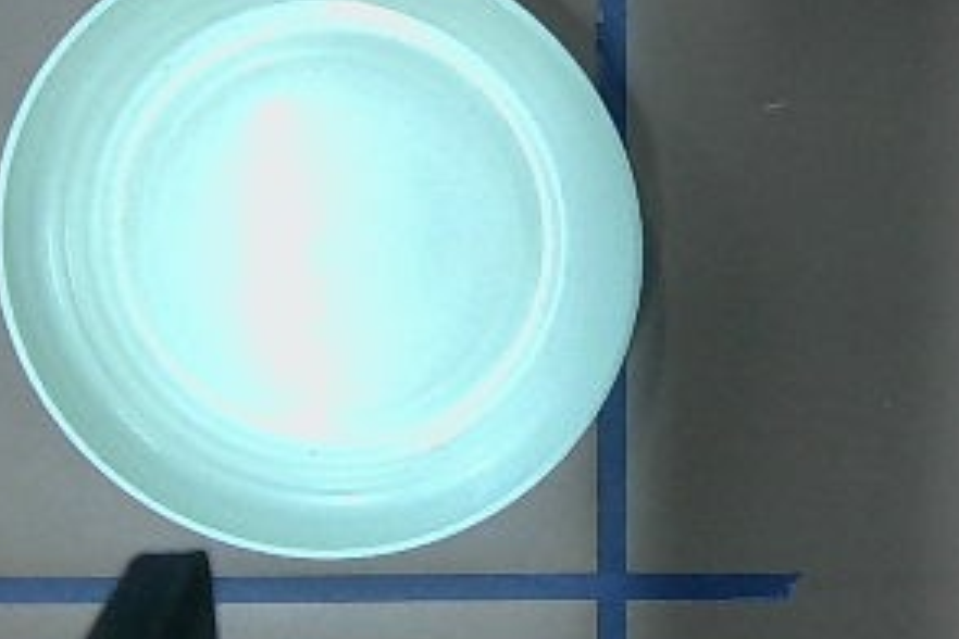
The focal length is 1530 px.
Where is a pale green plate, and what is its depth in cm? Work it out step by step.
Pixel: (321, 226)
Endpoints: (86, 14), (543, 471)
Size in pixels = √((543 − 86)² + (471 − 14)²) = 646 px
True size ≈ 19.6 cm
Depth = focal length × true size / size in pixels = 1530 × 19.6 / 646 = 46.4 cm
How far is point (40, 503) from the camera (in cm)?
50.6
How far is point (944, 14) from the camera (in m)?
0.466
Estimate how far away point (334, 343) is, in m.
0.485
